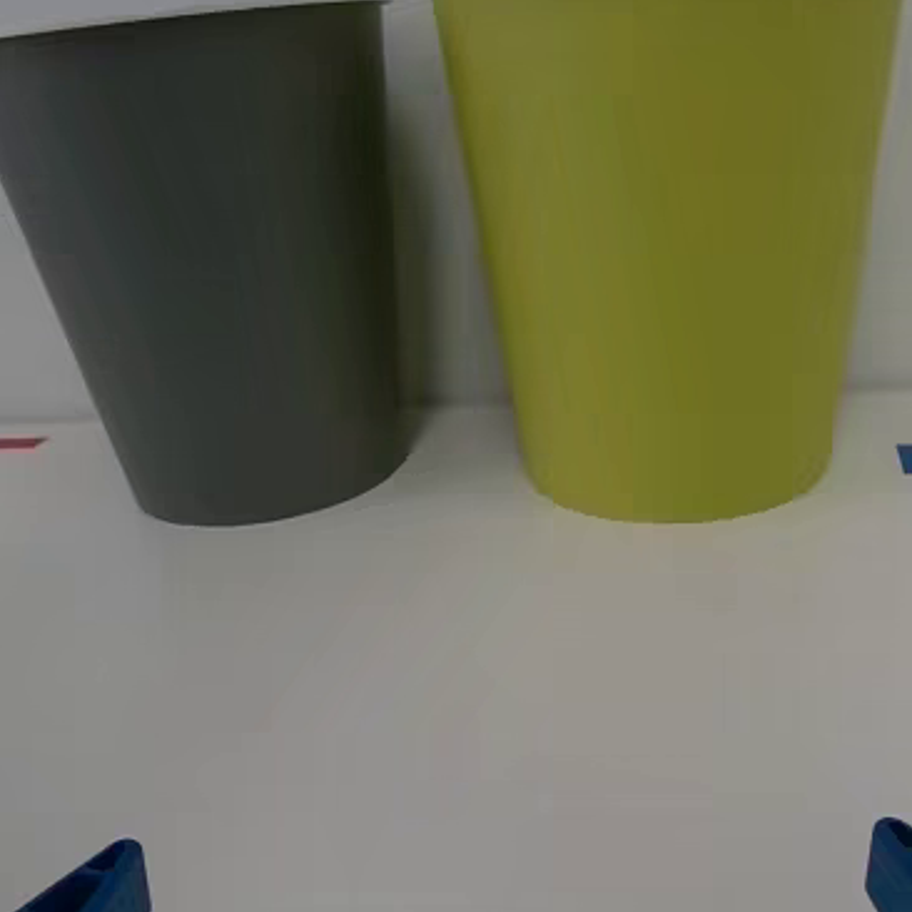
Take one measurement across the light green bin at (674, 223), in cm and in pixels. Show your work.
Actual size ≈ 17.1 cm
Edge pixels: (484, 252), (871, 215)
Apparent size = √((871 − 484)² + (252 − 215)²) = 389 px
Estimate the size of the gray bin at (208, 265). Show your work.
Actual size ≈ 22.9 cm
Edge pixels: (163, 17), (219, 525)
Apparent size = √((219 − 163)² + (525 − 17)²) = 511 px
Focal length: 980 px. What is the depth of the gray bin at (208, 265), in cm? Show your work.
Depth = focal length × actual size / apparent size = 980 × 22.9 / 511 = 43.9 cm
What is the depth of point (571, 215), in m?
0.39
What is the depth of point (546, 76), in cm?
36.3
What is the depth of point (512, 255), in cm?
42.8
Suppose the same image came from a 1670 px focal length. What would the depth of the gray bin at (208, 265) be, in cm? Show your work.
Depth = focal length × actual size / apparent size = 1670 × 22.9 / 511 = 74.8 cm
